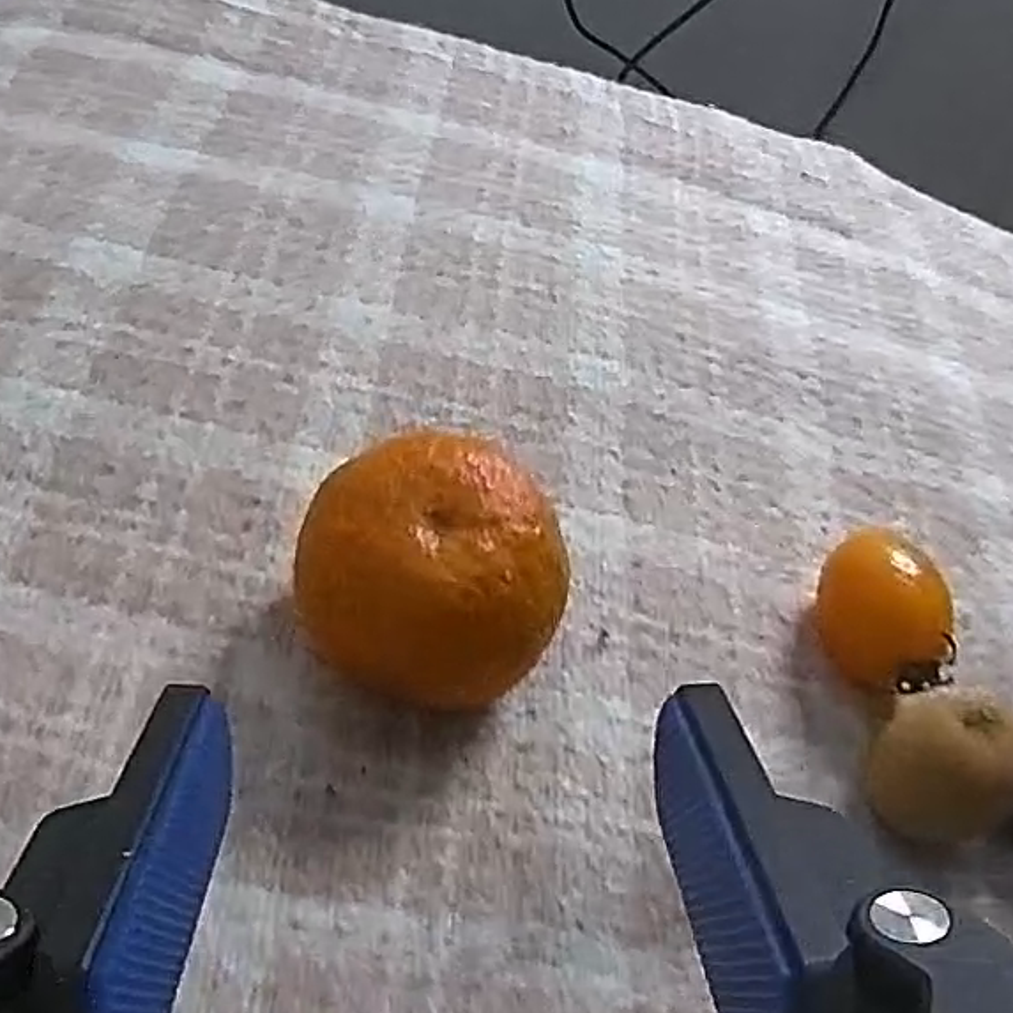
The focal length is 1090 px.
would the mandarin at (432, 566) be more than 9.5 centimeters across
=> Nope
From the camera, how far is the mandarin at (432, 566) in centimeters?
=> Approx. 14.2 centimeters
